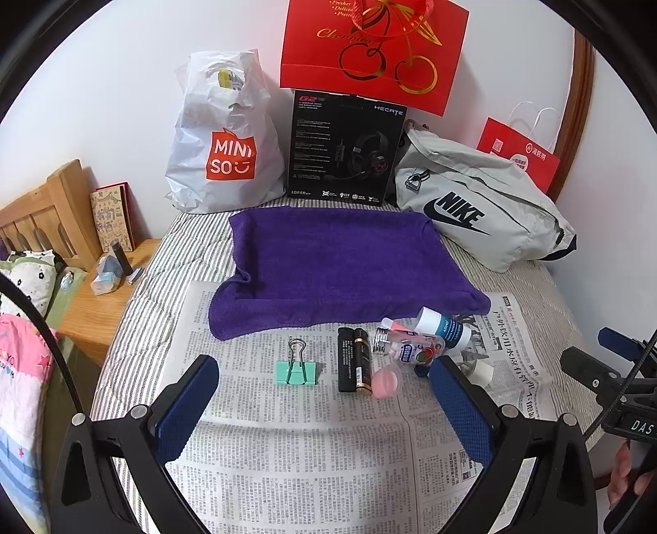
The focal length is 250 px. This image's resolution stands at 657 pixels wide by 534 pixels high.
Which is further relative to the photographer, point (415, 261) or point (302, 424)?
point (415, 261)

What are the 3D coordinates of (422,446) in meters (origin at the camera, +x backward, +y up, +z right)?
(-0.206, -0.165, 0.100)

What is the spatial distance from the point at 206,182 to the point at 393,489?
513 millimetres

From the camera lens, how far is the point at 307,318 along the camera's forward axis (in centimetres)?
30.1

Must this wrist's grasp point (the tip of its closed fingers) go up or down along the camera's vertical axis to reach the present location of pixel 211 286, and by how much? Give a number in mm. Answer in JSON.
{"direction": "up", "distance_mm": 34}

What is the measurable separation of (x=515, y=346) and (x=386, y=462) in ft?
0.922

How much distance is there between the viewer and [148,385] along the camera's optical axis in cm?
22.2

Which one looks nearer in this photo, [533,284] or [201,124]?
[201,124]

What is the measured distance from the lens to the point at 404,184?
0.486 meters

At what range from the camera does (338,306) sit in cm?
30.0

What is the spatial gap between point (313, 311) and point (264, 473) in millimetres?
188

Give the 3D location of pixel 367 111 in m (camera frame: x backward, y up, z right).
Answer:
(-0.374, 0.316, 0.077)

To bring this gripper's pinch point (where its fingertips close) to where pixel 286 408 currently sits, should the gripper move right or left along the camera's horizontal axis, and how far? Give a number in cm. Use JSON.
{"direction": "left", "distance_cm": 3.9}

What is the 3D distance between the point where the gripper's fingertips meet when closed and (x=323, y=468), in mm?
145

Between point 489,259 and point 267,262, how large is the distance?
41.7 cm

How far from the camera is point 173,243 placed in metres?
0.388

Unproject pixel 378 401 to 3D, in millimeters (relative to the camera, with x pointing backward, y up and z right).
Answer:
(-249, -126, 58)

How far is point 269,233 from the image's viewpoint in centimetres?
40.8

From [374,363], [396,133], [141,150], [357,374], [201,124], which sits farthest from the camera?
[141,150]

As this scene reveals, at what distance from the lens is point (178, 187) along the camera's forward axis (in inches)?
15.92

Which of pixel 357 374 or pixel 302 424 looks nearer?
pixel 302 424

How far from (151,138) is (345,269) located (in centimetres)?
59.0

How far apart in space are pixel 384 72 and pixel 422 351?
0.443 metres

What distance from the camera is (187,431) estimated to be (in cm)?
7.0

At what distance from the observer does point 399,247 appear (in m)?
0.433

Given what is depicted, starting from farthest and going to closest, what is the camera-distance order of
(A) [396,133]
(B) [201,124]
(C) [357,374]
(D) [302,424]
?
(A) [396,133], (B) [201,124], (C) [357,374], (D) [302,424]

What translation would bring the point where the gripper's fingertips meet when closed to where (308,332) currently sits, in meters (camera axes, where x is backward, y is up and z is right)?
(-0.174, -0.023, -0.019)
